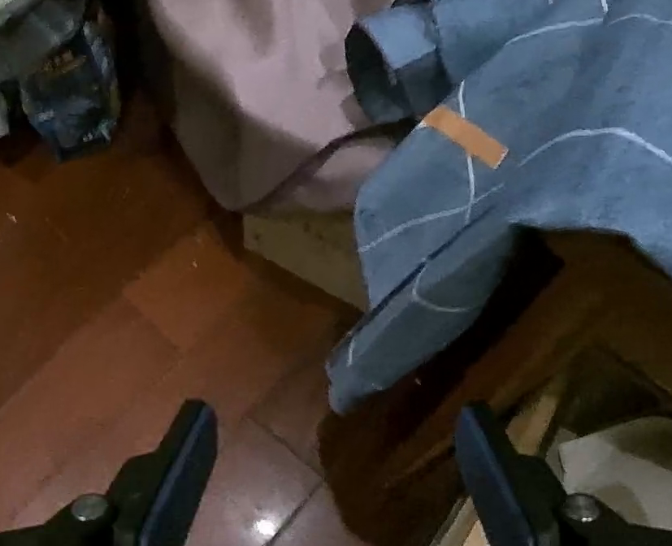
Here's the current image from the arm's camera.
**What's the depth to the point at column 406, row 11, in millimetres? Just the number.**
374

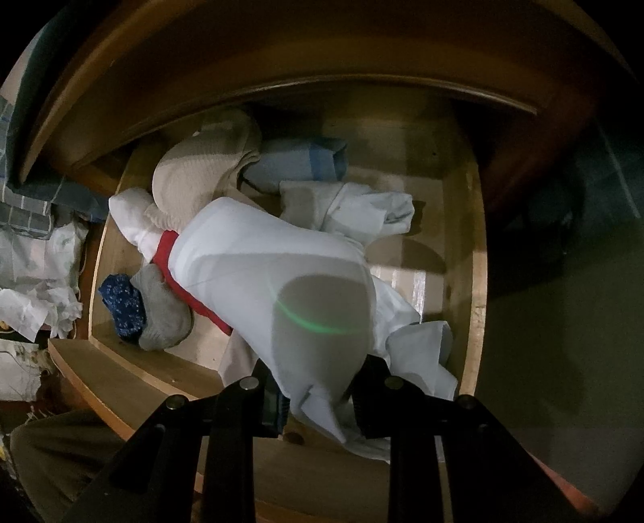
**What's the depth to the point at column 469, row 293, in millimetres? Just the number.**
129

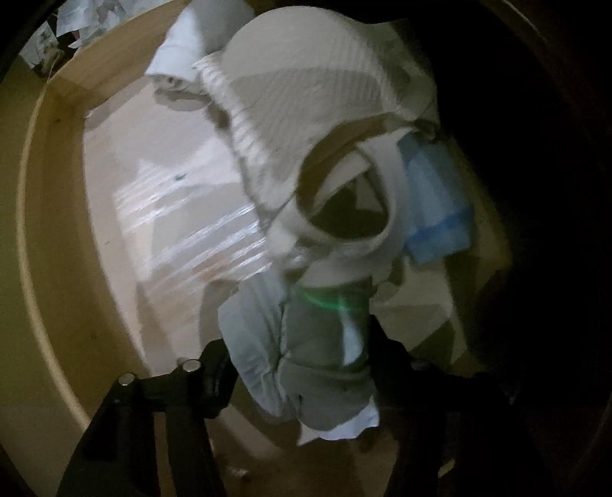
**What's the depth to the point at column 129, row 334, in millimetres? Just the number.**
109

